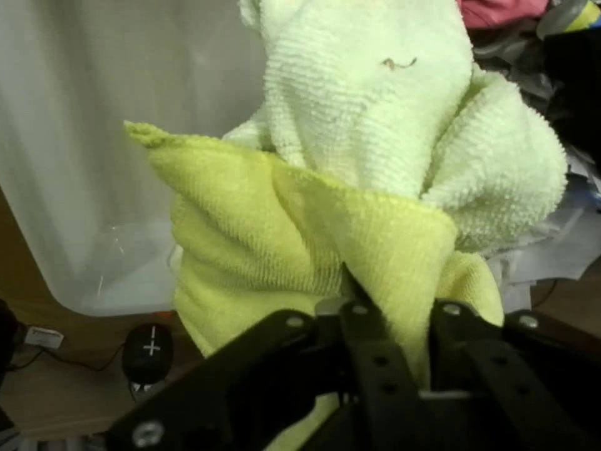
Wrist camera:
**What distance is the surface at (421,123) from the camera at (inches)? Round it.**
5 in from the camera.

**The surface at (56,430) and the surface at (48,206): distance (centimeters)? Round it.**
I'd say 96 cm.

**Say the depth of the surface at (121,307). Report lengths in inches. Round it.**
16 in, roughly.

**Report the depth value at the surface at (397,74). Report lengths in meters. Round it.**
I'd say 0.14 m.

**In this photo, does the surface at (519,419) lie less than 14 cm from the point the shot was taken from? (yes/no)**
Yes.

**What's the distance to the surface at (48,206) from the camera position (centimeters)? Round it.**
35 cm or so.

